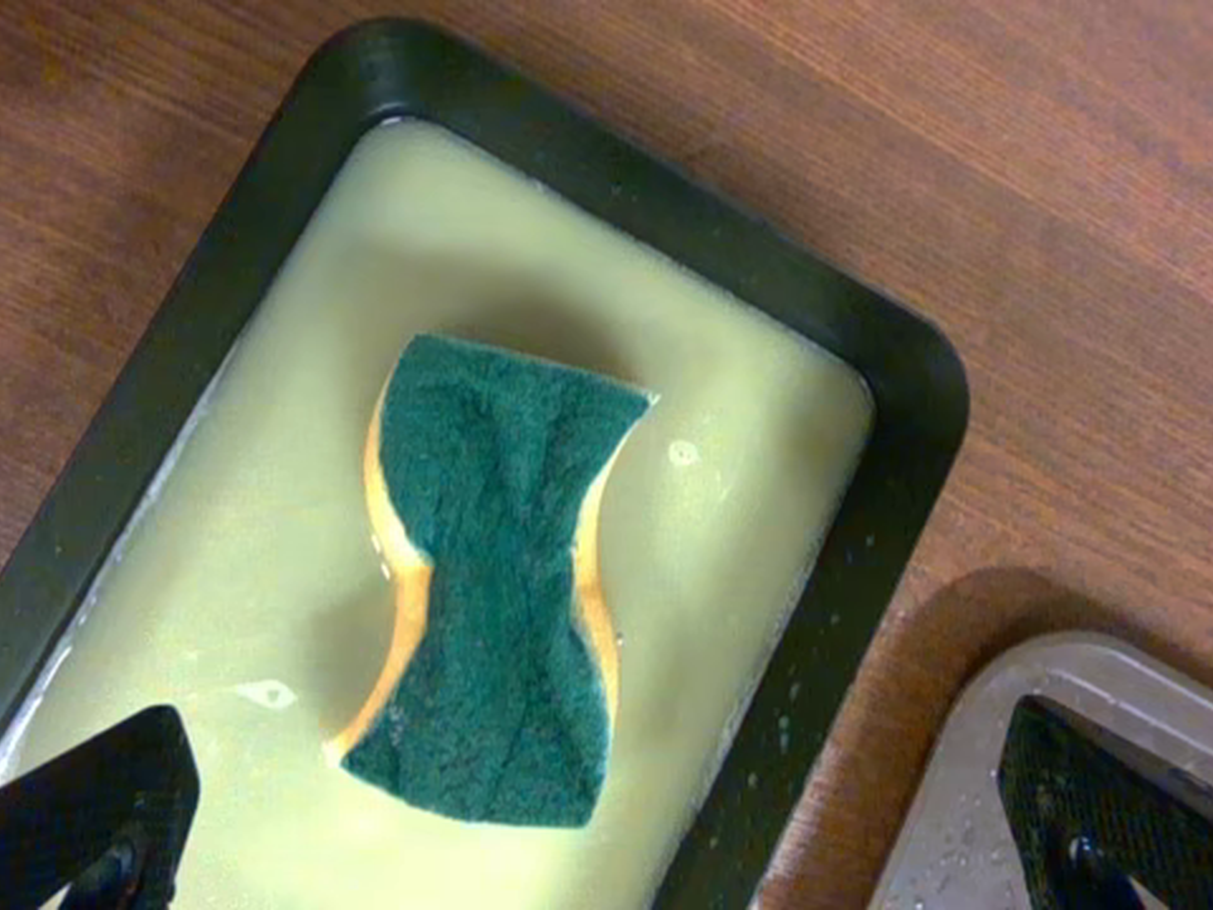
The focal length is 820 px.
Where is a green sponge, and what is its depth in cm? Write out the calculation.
Pixel: (481, 731)
Endpoints: (465, 820), (515, 355)
Span in the image = sqrt((515 - 465)^2 + (820 - 355)^2) = 468 px
Actual span: about 11.4 cm
Depth = focal length * actual span / span in the image = 820 * 11.4 / 468 = 20.0 cm
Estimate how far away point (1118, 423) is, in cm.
27.7
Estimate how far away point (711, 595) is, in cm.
24.2
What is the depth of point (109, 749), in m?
0.081
